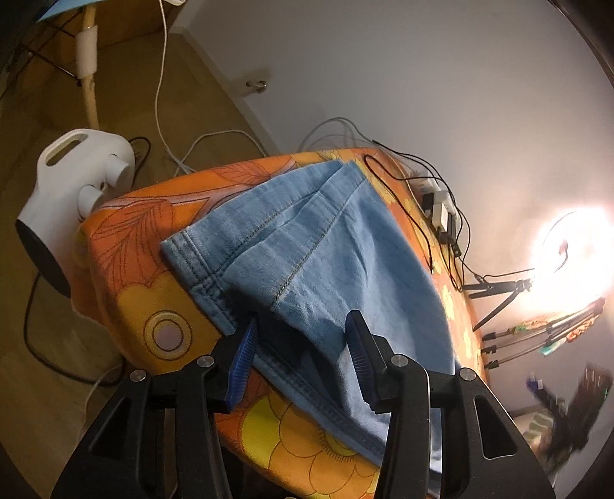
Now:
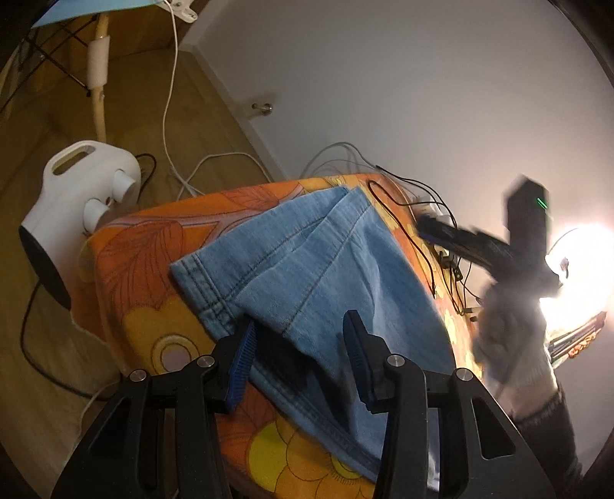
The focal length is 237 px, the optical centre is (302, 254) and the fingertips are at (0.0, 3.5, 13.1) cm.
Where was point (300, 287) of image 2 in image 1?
[291, 261]
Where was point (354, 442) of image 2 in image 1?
[348, 418]
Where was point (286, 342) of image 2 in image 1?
[274, 316]
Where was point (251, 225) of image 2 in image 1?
[241, 200]
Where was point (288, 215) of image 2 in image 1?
[280, 189]
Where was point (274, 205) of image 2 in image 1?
[265, 180]
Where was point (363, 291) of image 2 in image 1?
[356, 264]
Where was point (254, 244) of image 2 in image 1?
[244, 218]
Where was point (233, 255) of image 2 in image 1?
[223, 230]
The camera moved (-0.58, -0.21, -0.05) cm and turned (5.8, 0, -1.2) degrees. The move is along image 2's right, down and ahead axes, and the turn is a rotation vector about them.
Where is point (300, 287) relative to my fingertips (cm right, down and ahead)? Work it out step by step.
Same point in image 1: (291, 261)
Lens distortion: small
Without the rotation = (291, 261) rotated by (-5.8, 0, 1.2) degrees = (291, 285)
Shift in x = 291 - 300 = -9 px, too small to triangulate
Estimated depth: about 13.8 cm
Right of the camera = (x - centre x) * depth / focal length = (300 - 302) * 13.8 / 237 = -0.1 cm
Down from the camera = (y - centre y) * depth / focal length = (287 - 254) * 13.8 / 237 = 1.9 cm
From the fingertips = (right, down, depth) - fingertips = (-0.1, 1.9, 13.8) - (0.0, 3.5, 13.1) = (-0.1, -1.6, 0.7) cm
Would closing now pinch that exact spot? maybe
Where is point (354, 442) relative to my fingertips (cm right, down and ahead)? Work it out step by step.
Same point in image 1: (348, 418)
Lens distortion: too large to triangulate
Estimated depth: about 11.2 cm
Right of the camera: about 3.2 cm
Down from the camera: about 11.9 cm
From the fingertips = (right, down, depth) - fingertips = (3.2, 11.9, 11.2) - (0.0, 3.5, 13.1) = (3.2, 8.4, -1.9) cm
Would closing now pinch that exact spot? no
